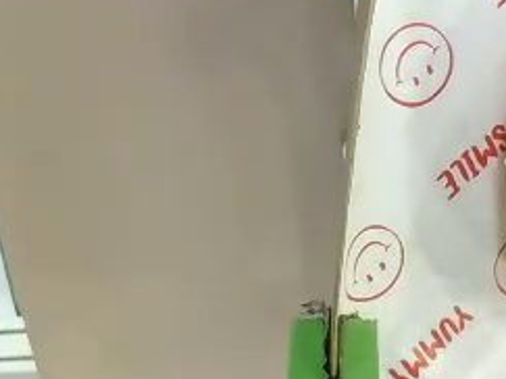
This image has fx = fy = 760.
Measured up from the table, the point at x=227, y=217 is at 0.000 meters.
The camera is 0.471 meters above the table.
